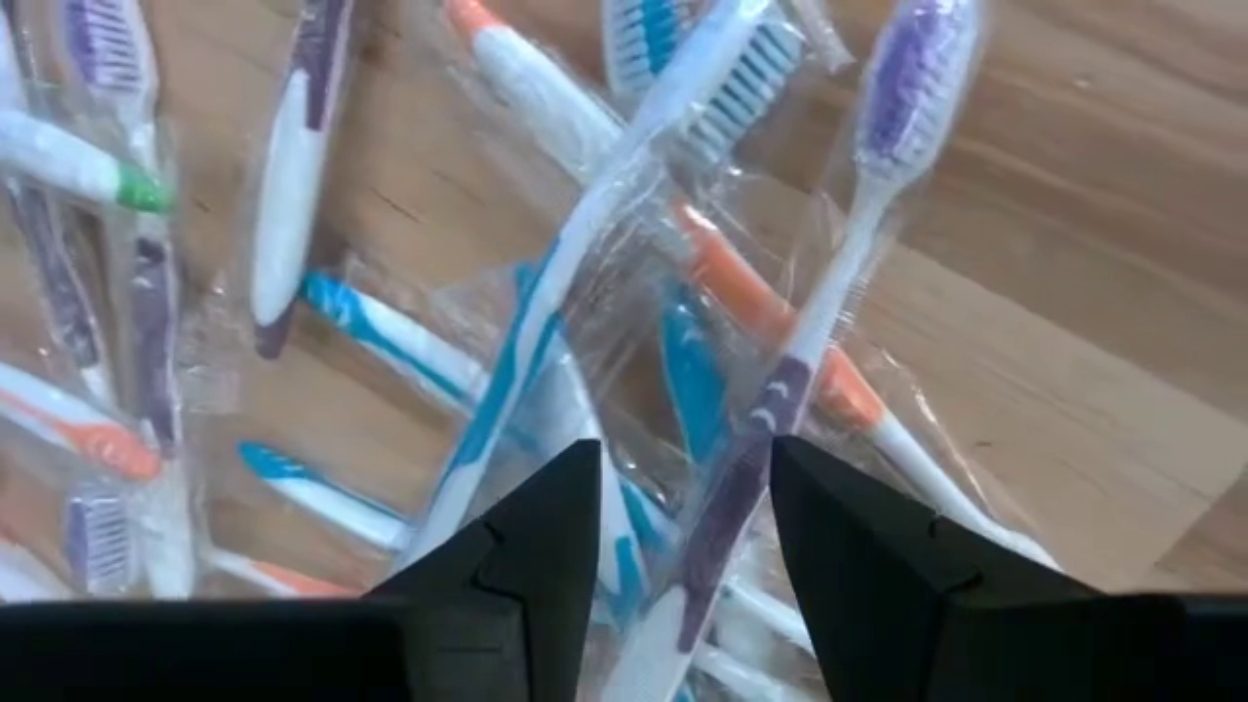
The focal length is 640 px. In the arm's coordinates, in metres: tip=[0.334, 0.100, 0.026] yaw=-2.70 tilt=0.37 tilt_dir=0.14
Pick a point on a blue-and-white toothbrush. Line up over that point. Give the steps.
Blue-and-white toothbrush: pixel (566, 273)
Going straight down, the gripper lands at: (722, 422)
Error right in the image ~ -0.028 m
Error up in the image ~ 0.029 m
Image right, in the arm's axes = (cos(yaw), sin(yaw)) = (cos(-2.70), sin(-2.70)) = (-0.904, -0.427)
Image up, in the arm's axes = (-sin(yaw), cos(yaw)) = (0.427, -0.904)
Move = error right * image right + error up * image up = -0.028 * (-0.904, -0.427) + 0.029 * (0.427, -0.904) = (0.038, -0.014) m
Goal = tip + move = (0.334, 0.100) + (0.038, -0.014) = (0.372, 0.086) m
Distance to move = sqrt(0.038**2 + (-0.014)**2) = 0.040 m
Lined up before the move (within 0.02 m)? 0.040 >= 0.02, so no
